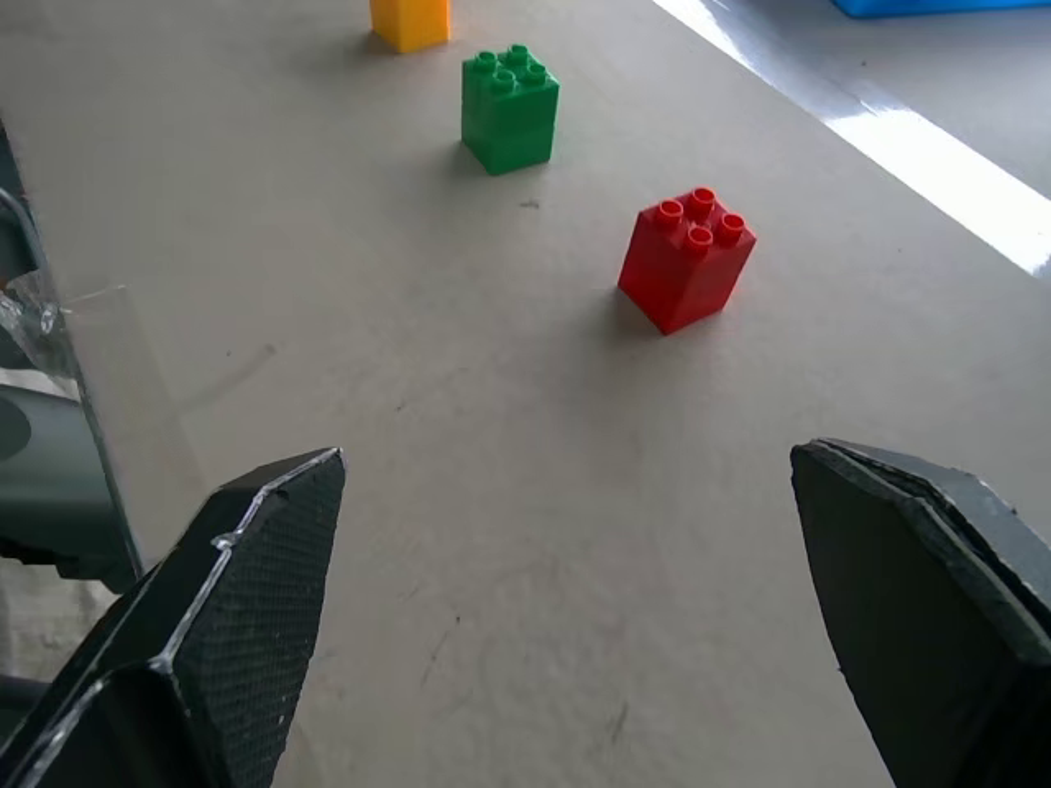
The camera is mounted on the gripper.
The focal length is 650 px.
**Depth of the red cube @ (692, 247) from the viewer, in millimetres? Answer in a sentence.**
The red cube @ (692, 247) lies at roughly 214 millimetres from the camera.

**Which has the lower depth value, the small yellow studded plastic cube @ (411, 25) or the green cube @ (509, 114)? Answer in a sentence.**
In this photo, of the small yellow studded plastic cube @ (411, 25) and the green cube @ (509, 114), the one closer to the camera is the green cube.

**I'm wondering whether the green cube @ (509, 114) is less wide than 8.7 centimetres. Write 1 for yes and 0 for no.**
1

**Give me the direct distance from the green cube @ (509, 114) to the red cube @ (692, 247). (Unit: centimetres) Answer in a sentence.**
The vector from the green cube @ (509, 114) to the red cube @ (692, 247) has a length of 10.7 centimetres.

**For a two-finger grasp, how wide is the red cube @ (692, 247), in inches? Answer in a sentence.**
Width-wise, the red cube @ (692, 247) comes in at 1.8 inches.

